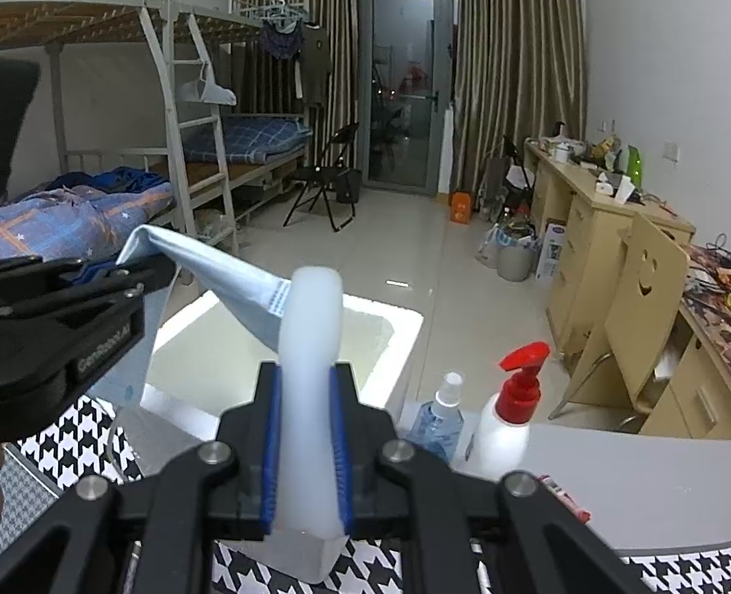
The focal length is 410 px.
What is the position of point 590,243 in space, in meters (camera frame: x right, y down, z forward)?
(0.956, -0.204, 1.502)

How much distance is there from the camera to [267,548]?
0.24 meters

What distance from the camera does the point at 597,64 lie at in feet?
8.23

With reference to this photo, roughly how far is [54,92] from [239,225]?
1.68 m

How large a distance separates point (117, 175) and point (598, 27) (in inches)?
142.22

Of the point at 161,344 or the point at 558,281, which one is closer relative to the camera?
the point at 161,344

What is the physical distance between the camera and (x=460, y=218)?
126.37 inches

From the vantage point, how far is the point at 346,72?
3.25 metres

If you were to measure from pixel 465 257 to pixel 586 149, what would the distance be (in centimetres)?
121.5

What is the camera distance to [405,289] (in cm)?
224.5

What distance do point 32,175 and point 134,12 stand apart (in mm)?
1174

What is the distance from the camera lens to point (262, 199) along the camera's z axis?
118.90 inches

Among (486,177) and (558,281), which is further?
(486,177)

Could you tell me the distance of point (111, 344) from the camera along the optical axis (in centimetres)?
11.2

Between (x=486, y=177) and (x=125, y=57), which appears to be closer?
(x=125, y=57)

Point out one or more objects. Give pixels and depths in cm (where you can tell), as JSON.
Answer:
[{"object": "clear spray bottle", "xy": [443, 414]}, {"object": "black-and-white houndstooth cloth", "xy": [700, 579]}, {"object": "box", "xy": [392, 348], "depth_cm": 28.3}, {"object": "red-pump bottle", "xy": [512, 414], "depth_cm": 24.2}, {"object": "mask", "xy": [237, 282], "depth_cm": 18.2}]

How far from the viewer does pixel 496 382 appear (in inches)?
64.10

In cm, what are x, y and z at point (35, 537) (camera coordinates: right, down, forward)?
(-5.2, 4.2, 4.1)
